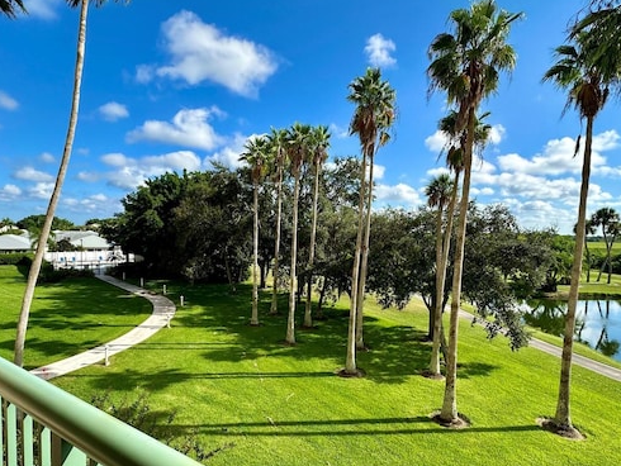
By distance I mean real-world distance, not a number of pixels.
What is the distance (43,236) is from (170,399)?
245 inches

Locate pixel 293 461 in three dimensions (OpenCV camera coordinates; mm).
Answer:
(-423, 5540, 9397)

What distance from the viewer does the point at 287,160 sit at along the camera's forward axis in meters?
21.3

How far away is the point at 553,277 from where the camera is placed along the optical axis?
144 ft

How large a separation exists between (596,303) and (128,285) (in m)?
51.9

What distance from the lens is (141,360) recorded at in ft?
51.2

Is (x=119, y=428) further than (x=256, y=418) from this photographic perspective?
No

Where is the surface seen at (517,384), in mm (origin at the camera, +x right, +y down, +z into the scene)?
(8362, 6153, 16138)

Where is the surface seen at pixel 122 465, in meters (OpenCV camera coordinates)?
(-0.38, 0.48, 0.78)

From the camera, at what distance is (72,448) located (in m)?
1.00

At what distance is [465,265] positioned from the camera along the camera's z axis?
18030mm

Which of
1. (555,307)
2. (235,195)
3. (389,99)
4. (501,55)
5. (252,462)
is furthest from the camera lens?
(555,307)

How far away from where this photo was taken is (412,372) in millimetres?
16308

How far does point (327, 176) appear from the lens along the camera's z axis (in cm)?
3119

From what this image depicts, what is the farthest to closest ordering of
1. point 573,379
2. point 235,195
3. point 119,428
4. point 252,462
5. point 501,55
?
point 235,195 → point 573,379 → point 501,55 → point 252,462 → point 119,428

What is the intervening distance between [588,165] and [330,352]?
39.9ft

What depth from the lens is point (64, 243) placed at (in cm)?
6020

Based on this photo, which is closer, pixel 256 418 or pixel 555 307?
pixel 256 418

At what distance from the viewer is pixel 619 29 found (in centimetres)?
834

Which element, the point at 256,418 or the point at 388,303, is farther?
the point at 388,303

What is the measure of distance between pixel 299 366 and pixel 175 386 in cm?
498

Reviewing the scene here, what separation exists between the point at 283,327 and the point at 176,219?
16.1 meters

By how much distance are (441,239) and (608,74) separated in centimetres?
822
